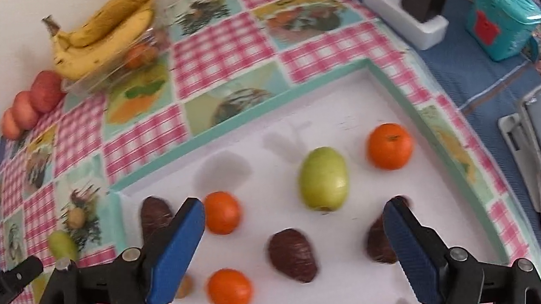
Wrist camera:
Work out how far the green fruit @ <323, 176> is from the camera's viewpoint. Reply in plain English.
The camera is separated from the green fruit @ <323, 176> by 18.3 cm.

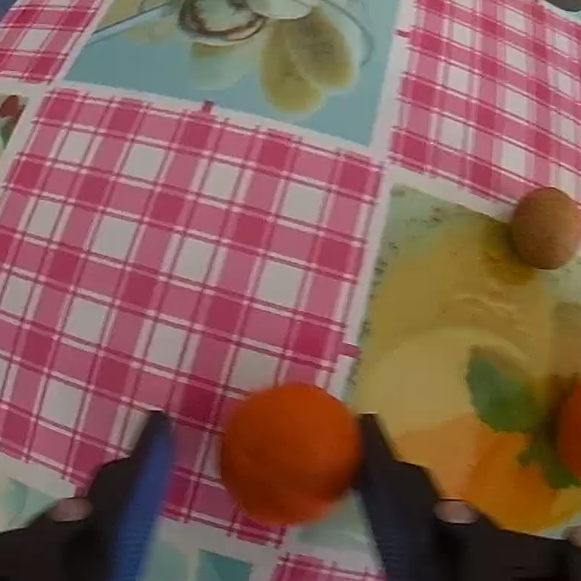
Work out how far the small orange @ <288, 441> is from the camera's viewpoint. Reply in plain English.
The camera is separated from the small orange @ <288, 441> by 10.1 cm.

